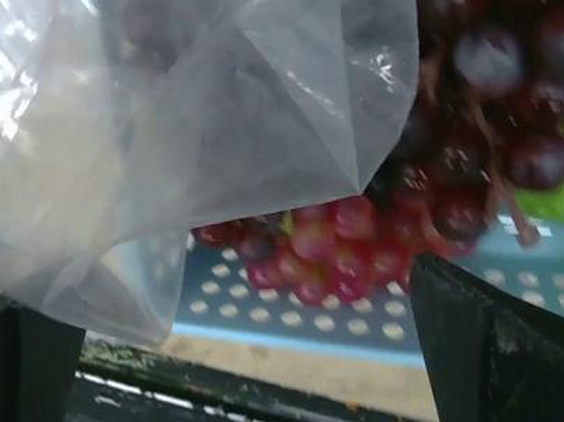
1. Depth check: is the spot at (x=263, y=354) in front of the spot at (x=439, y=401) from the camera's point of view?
No
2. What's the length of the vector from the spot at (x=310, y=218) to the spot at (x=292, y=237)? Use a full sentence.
A straight line from the spot at (x=310, y=218) to the spot at (x=292, y=237) would be 11 mm long.
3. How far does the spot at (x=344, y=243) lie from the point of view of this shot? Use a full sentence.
By my estimate, the spot at (x=344, y=243) is 228 mm from the camera.
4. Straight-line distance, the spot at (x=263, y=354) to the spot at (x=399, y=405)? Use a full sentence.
The direct distance between the spot at (x=263, y=354) and the spot at (x=399, y=405) works out to 90 mm.
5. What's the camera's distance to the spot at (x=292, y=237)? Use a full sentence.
The picture puts the spot at (x=292, y=237) at a depth of 231 mm.
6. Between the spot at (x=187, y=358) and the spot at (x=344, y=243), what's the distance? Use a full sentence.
Between the spot at (x=187, y=358) and the spot at (x=344, y=243), the distance is 189 mm.
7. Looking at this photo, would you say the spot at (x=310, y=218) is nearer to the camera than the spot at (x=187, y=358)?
Yes
